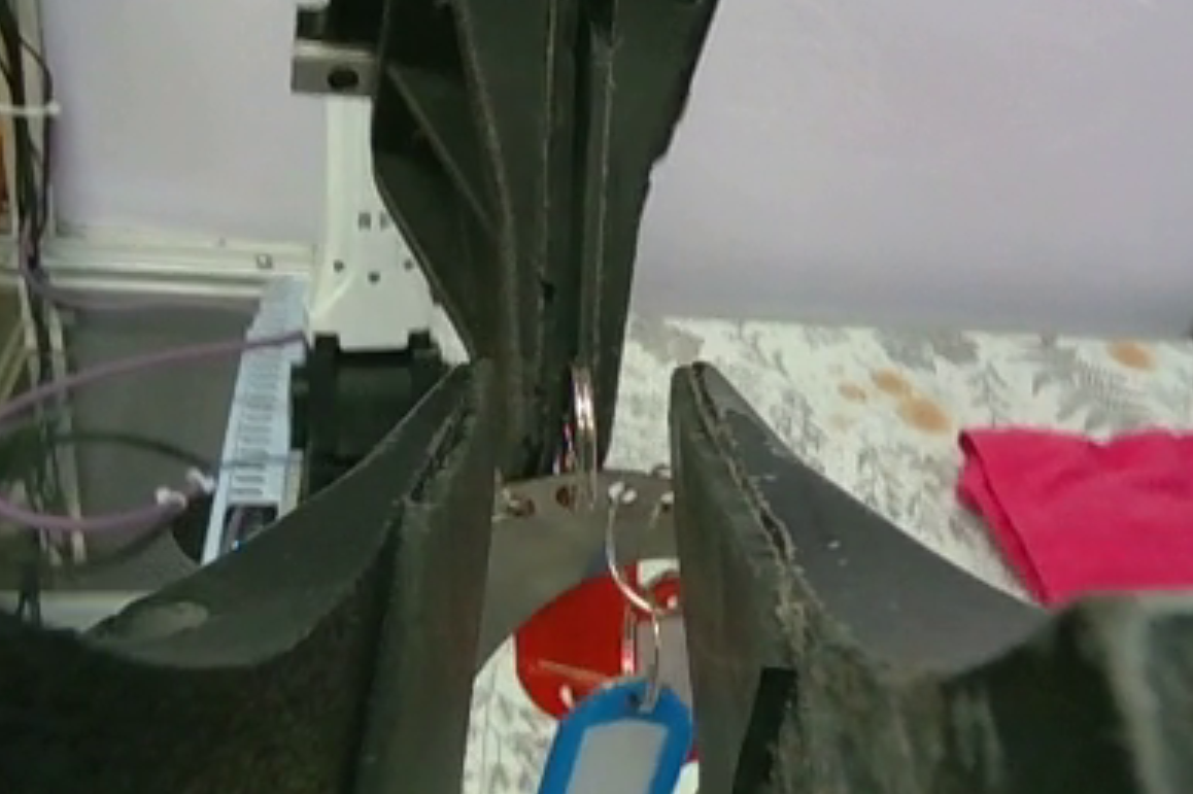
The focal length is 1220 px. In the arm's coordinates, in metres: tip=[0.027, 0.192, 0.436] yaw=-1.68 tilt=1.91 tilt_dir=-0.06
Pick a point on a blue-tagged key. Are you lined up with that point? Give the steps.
Blue-tagged key: at (625, 736)
Spot straight below the gripper: (552, 605)
Error right in the picture: about 0.014 m
Error up in the picture: about -0.005 m
Picture right, in the arm's axes = (cos(yaw), sin(yaw)) = (cos(-1.68), sin(-1.68)) = (-0.109, -0.994)
Picture up, in the arm's axes = (-sin(yaw), cos(yaw)) = (0.994, -0.109)
Move = error right * picture right + error up * picture up = 0.014 * (-0.109, -0.994) + (-0.005) * (0.994, -0.109) = (-0.006, -0.013) m
Target = tip + move = (0.027, 0.192) + (-0.006, -0.013) = (0.021, 0.179) m
Length of the move = sqrt((-0.006)^2 + (-0.013)^2) = 0.014 m
Lined up (within 0.02 m)? 0.014 < 0.02, so yes
